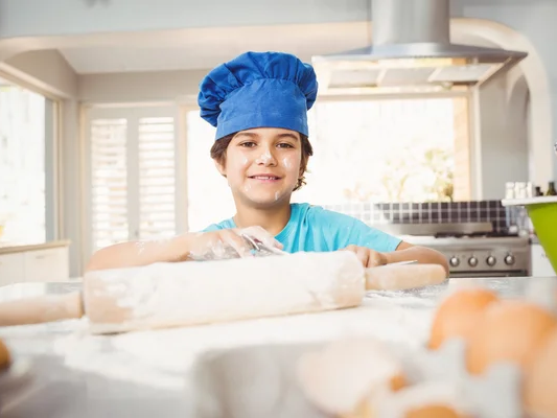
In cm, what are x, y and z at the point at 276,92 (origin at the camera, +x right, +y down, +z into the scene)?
(0, -25, 118)

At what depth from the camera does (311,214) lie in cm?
135

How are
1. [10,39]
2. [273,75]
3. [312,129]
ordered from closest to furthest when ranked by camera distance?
1. [273,75]
2. [10,39]
3. [312,129]

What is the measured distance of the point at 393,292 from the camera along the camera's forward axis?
0.70 meters

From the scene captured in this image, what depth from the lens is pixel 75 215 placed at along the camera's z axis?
4553mm

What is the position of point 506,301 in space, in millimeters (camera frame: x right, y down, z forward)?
(127, 52, 304)

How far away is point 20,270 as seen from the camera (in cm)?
281

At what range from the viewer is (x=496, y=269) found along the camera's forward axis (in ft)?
8.76

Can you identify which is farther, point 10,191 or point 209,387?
point 10,191

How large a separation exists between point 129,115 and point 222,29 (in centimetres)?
221

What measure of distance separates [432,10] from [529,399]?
2.53m

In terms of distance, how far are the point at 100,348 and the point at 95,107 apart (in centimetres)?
459

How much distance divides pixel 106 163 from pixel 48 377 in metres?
4.60

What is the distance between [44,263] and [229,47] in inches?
86.4

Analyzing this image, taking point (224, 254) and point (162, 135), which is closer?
point (224, 254)

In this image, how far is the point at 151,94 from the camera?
15.1 ft

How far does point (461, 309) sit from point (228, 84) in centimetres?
100

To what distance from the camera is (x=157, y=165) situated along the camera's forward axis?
4659 mm

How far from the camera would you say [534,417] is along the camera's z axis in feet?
0.74

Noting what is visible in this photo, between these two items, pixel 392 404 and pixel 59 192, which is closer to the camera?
pixel 392 404

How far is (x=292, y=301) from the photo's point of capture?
49 centimetres

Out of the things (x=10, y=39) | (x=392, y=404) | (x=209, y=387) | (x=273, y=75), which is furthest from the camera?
(x=10, y=39)

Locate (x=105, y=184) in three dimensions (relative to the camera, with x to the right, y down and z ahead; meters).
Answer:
(-1.50, -0.21, 4.69)
